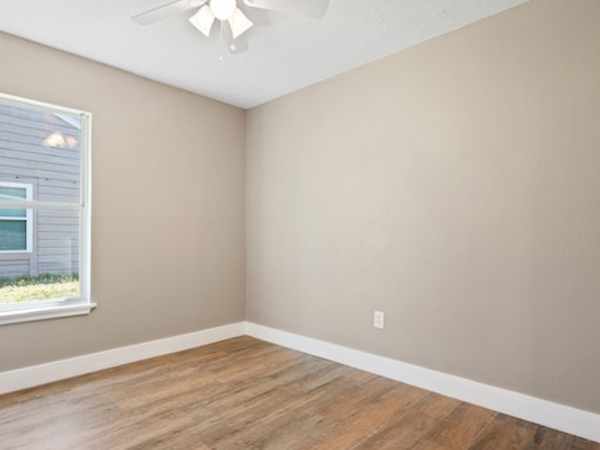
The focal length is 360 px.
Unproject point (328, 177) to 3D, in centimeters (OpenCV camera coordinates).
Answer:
(23, -40, 318)

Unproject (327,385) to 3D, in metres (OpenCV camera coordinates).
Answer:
(0.18, 1.16, 2.58)

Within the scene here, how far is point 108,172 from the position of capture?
272 cm

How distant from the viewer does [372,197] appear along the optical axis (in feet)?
9.57

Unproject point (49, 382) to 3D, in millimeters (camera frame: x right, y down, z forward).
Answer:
(-1797, 1129, 2302)

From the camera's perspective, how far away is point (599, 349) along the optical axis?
81.2 inches

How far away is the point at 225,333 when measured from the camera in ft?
11.6

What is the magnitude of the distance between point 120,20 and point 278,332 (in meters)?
2.83

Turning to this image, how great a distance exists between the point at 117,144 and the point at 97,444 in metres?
2.15

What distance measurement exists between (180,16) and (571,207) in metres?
2.50

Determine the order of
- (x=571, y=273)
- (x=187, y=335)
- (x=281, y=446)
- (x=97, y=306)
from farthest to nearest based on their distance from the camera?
1. (x=187, y=335)
2. (x=97, y=306)
3. (x=571, y=273)
4. (x=281, y=446)

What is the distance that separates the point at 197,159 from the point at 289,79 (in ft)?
3.62

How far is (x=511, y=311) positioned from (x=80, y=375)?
2965mm

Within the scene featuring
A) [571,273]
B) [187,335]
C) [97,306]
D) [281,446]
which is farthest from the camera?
[187,335]

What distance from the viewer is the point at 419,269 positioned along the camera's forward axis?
266cm

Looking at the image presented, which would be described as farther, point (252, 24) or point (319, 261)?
point (319, 261)

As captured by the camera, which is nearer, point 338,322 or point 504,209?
point 504,209

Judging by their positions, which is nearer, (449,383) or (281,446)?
(281,446)

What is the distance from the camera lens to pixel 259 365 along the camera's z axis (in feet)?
9.43

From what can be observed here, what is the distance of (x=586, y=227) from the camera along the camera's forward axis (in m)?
2.11

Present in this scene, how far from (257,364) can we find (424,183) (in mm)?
1901

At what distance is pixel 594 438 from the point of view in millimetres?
2038

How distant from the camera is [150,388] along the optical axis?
7.62 feet
